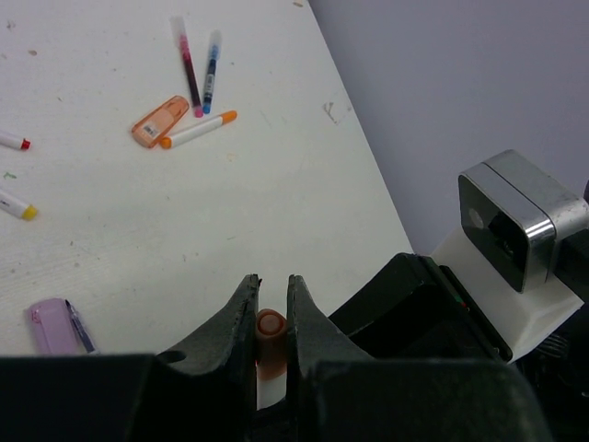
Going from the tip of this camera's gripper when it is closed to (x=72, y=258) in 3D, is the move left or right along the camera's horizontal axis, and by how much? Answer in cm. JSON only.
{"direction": "left", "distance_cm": 18.0}

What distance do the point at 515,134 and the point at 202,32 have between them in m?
0.519

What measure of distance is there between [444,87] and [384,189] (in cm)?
21.2

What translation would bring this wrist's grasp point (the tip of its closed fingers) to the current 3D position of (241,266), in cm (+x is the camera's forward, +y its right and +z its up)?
(26.0, -5.8, -2.4)

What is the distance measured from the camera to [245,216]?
1.426 ft

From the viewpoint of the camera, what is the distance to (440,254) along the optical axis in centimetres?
17.5

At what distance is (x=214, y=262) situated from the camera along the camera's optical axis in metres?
0.385

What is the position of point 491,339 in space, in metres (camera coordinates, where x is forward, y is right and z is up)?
(0.144, 0.078, -0.047)

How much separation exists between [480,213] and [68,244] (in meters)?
0.306

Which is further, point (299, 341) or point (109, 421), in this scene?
point (299, 341)

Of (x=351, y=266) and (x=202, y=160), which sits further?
(x=351, y=266)

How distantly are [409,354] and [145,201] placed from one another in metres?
0.293

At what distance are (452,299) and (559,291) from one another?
0.126 ft

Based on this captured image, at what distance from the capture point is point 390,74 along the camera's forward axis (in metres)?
0.708

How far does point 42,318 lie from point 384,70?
0.691 meters

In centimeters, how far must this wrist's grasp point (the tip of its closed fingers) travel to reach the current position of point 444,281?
7.5

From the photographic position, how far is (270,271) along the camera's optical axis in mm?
435

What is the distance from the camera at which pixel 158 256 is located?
34.5 centimetres

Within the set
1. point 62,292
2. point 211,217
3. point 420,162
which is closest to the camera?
point 62,292

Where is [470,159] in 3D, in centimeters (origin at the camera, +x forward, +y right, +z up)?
(64.8, 31.0, 11.6)

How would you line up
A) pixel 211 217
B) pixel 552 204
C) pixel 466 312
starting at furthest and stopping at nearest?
pixel 211 217, pixel 466 312, pixel 552 204

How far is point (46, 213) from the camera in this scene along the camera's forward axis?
0.953 feet

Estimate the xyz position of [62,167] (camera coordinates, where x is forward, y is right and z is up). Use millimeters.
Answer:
(310, -208, 49)

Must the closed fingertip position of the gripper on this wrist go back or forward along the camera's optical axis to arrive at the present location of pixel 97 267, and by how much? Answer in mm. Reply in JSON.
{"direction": "forward", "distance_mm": 156}

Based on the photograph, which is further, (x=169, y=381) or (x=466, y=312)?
(x=466, y=312)

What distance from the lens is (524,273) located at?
12.5 centimetres

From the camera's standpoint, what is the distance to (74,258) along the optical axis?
294 millimetres
